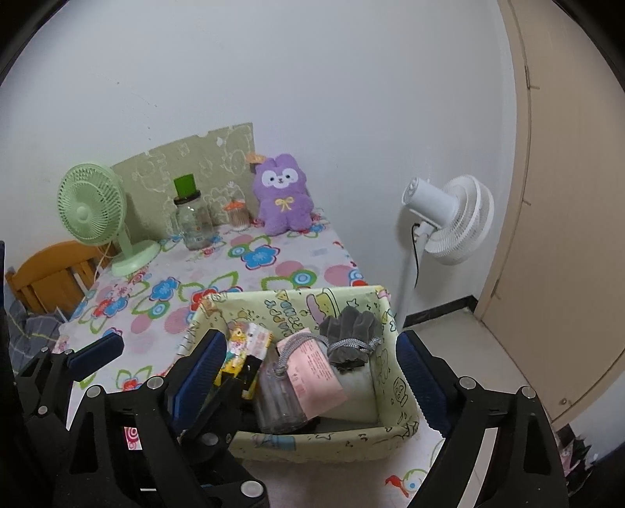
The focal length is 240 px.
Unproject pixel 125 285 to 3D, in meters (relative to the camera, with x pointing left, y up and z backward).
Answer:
(0.457, -0.042, -0.466)

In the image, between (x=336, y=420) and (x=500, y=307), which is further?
(x=500, y=307)

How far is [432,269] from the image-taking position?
3.236 ft

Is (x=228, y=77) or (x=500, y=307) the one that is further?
(x=500, y=307)

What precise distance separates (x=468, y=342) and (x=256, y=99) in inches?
54.83

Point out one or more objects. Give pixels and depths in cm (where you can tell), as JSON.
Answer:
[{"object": "purple plush bunny", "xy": [283, 195], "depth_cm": 55.5}, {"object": "green desk fan", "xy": [98, 219]}, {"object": "green lid", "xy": [185, 186], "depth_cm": 48.7}, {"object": "pale yellow cartoon-print storage box", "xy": [313, 440], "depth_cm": 12.2}, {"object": "pink card", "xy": [313, 371], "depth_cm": 20.2}, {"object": "white floor fan", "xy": [449, 219], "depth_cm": 59.2}]

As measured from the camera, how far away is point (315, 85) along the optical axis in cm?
52.0

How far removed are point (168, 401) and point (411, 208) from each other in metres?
0.686

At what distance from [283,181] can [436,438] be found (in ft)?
1.898

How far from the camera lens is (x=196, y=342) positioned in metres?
0.209

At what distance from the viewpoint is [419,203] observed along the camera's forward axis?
58.7 centimetres

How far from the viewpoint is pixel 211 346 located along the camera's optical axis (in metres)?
0.096

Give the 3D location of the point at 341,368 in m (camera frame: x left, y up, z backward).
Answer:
(-0.028, -0.092, -0.205)

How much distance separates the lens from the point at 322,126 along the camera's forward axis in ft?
1.935

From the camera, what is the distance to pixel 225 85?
1.550ft

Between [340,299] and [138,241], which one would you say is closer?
[340,299]

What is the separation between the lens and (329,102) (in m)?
0.553

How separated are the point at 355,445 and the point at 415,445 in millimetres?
115
